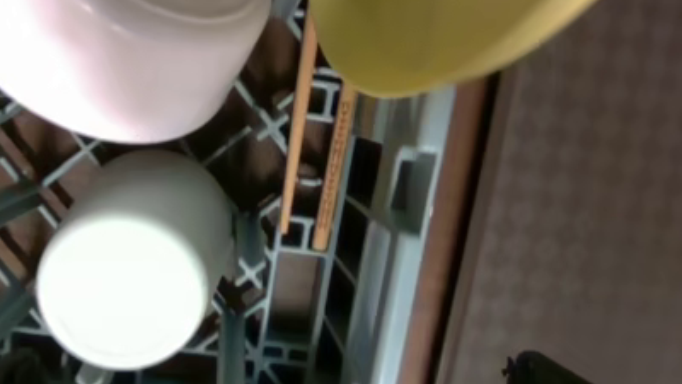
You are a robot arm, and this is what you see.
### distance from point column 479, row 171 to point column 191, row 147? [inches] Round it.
roughly 6 inches

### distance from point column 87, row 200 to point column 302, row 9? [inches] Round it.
roughly 5 inches

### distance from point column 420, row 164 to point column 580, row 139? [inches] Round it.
roughly 6 inches

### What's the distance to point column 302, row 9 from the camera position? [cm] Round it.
roughly 26 centimeters

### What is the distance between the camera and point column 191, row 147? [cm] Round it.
roughly 27 centimeters

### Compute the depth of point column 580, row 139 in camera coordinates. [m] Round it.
roughly 0.31 meters

